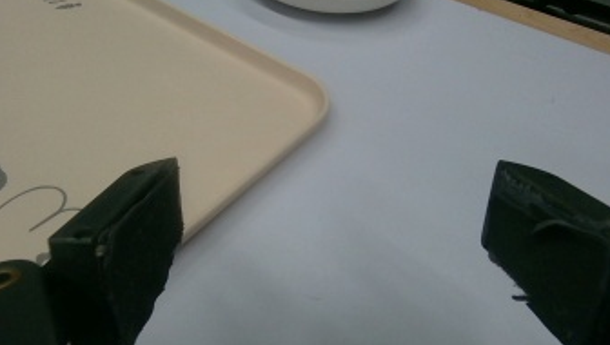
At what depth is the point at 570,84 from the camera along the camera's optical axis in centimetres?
31.8

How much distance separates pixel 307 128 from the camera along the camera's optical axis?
239 mm

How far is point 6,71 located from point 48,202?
0.130 metres

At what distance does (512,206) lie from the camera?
8.5 centimetres

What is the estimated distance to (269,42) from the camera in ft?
1.051

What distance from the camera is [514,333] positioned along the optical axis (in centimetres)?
17.8

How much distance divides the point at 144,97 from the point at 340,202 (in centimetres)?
14.7

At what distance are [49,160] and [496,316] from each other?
241mm

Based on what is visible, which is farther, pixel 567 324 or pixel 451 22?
pixel 451 22

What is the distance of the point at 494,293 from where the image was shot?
0.190m

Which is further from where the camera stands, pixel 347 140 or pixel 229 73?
pixel 229 73

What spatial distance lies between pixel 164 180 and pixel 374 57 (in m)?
0.270

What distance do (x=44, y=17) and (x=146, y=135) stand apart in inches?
6.90

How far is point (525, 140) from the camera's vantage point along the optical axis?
26.7 cm

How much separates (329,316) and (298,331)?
0.015 metres

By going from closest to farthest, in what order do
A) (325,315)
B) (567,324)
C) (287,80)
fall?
(567,324) < (325,315) < (287,80)

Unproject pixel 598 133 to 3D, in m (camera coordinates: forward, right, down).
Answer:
(0.279, 0.205, -0.027)

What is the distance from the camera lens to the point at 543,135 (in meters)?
0.273

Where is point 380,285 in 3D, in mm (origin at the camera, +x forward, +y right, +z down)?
(186, 35, 53)

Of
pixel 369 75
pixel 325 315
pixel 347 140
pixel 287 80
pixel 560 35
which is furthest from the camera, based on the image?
pixel 560 35

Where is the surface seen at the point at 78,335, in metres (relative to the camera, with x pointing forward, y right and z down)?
(0.065, -0.038, 0.027)

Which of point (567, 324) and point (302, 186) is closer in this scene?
point (567, 324)

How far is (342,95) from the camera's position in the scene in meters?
0.281
